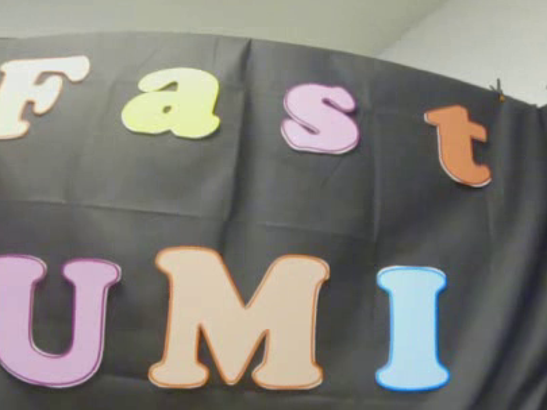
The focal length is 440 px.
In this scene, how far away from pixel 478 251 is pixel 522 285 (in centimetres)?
15.7

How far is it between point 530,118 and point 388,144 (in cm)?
72.0

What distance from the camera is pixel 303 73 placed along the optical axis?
134.9 cm

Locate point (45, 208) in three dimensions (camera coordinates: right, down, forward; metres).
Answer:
(-0.534, -0.017, 0.959)

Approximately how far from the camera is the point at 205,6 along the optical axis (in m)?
2.80

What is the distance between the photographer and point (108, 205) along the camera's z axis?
98.6 centimetres

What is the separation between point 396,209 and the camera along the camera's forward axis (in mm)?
1121

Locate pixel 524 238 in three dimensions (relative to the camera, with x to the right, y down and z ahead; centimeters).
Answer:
(71.9, 6.1, 112.8)

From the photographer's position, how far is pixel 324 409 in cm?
81.2

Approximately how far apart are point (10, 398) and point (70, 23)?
2920mm

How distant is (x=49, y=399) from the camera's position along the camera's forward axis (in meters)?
0.74

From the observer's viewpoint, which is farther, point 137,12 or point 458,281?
point 137,12

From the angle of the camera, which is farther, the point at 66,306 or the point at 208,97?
the point at 208,97

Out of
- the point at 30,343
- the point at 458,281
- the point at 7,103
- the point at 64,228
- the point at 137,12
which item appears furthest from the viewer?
the point at 137,12

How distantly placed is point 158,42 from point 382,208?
932 millimetres

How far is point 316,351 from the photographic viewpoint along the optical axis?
2.895 feet

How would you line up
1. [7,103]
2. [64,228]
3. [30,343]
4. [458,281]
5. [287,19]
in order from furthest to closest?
[287,19], [7,103], [458,281], [64,228], [30,343]

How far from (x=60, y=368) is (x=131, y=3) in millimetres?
2805

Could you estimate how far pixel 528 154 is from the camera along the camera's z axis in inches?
52.96

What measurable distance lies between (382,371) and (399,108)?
2.952ft

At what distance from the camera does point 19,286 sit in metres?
0.85

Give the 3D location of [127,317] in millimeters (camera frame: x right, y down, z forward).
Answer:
(-304, 261, 857)

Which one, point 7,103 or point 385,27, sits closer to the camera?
point 7,103
